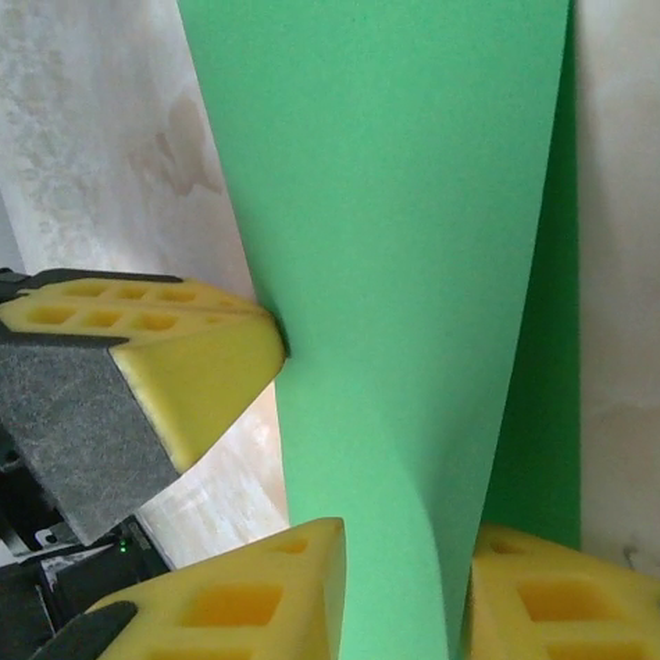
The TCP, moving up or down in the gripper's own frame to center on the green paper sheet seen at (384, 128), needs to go 6 centimetres up.
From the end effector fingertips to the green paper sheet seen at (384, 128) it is 7 centimetres.
